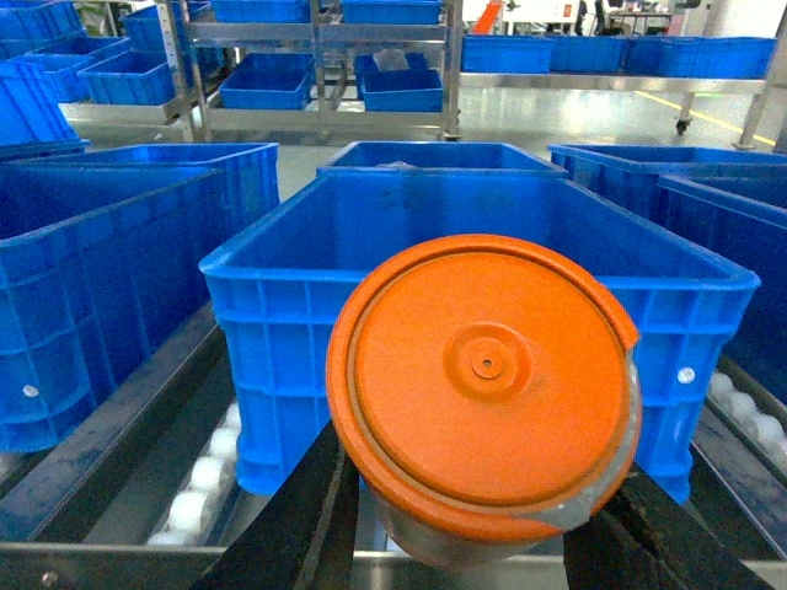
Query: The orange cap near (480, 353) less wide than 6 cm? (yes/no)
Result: Yes
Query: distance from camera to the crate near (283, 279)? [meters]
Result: About 0.267 m
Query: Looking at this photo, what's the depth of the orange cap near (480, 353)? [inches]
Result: About 2.6 in
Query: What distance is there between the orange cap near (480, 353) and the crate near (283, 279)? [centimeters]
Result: About 21.6 cm
